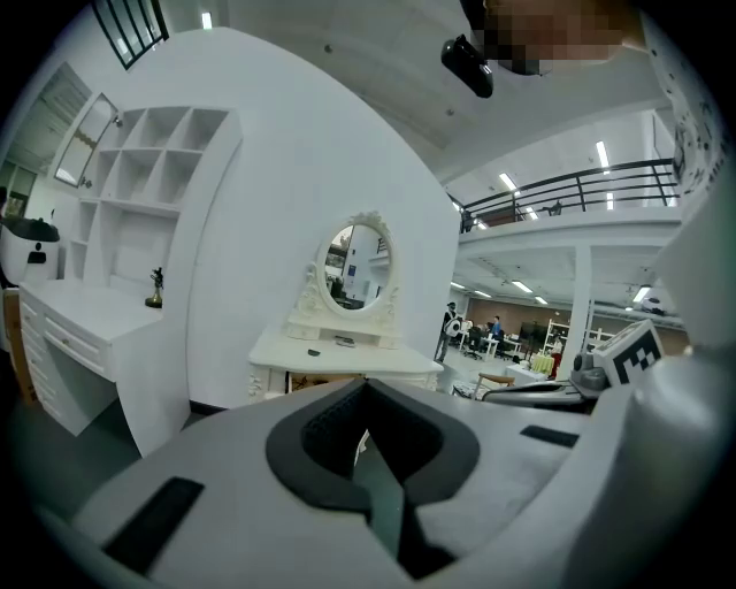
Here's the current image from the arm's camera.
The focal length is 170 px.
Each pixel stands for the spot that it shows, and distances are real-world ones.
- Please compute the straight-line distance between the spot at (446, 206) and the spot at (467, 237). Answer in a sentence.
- That's roughly 304.3 centimetres.
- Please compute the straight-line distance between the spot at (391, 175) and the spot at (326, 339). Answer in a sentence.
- That's roughly 127.0 centimetres.
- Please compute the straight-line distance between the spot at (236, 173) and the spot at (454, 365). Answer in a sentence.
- That's roughly 532.8 centimetres.
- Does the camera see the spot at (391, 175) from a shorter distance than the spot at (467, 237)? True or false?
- True
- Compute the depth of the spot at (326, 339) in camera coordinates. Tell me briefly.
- Maybe 97.7 centimetres.
